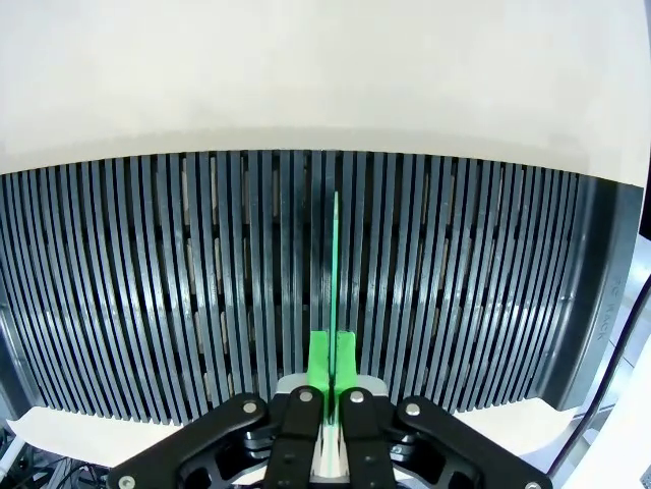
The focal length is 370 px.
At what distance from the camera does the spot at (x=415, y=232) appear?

Around 0.194 meters

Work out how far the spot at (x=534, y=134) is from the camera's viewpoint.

Around 0.206 meters

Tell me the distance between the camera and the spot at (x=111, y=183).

Around 0.169 meters

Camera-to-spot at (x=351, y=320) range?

Around 0.206 meters

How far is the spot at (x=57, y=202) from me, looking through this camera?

Around 0.166 meters

